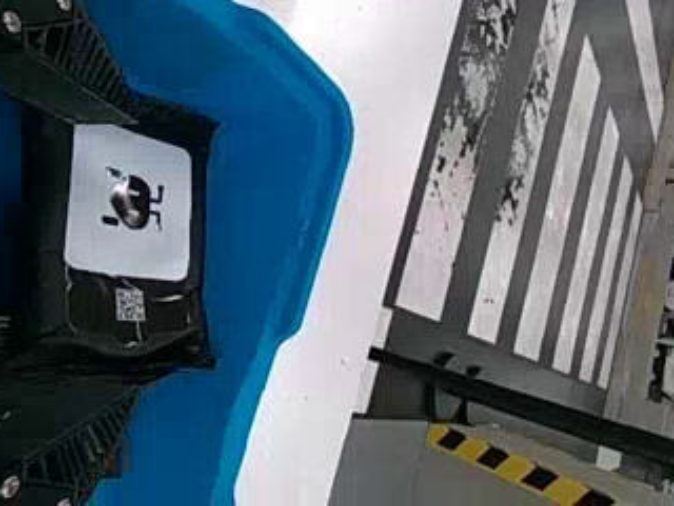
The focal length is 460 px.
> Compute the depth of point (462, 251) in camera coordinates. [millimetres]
around 2213 mm
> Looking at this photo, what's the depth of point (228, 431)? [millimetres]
around 204 mm
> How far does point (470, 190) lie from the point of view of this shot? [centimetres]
around 220.3 cm
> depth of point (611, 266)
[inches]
around 187.6 in
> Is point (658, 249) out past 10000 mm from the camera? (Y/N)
N
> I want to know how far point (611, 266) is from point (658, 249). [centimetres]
around 148.6 cm
